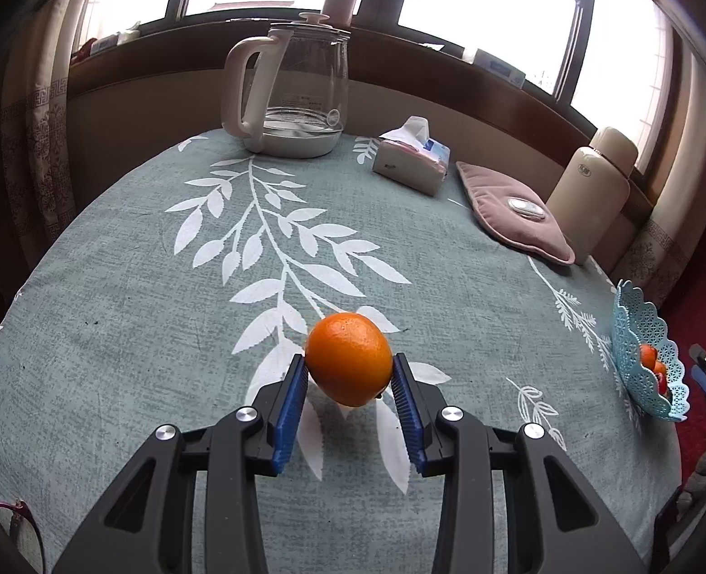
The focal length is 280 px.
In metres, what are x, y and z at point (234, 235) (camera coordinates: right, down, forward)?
(-0.088, -0.039, 0.193)

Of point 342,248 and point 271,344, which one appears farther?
point 342,248

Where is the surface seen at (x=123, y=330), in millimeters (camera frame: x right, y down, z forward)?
(-131, 25, 118)

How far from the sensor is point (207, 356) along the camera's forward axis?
12.8 cm

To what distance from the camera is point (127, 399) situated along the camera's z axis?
0.10 m

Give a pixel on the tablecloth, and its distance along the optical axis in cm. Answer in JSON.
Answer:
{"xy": [126, 308], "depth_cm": 12.7}

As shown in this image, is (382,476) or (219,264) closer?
(382,476)

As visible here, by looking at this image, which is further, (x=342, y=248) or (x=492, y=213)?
(x=492, y=213)

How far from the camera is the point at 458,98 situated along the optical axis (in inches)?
17.30

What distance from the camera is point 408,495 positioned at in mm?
103

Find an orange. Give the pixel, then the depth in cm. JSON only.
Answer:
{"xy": [348, 358], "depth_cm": 10.4}

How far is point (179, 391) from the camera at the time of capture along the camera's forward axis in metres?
0.11

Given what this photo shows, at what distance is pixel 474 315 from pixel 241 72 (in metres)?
0.33

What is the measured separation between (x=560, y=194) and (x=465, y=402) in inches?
15.98

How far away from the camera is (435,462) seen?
0.06 metres

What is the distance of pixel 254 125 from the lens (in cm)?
28.5

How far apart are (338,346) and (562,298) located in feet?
0.94

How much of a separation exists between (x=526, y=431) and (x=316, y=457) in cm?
8.9

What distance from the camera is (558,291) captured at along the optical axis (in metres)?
0.26
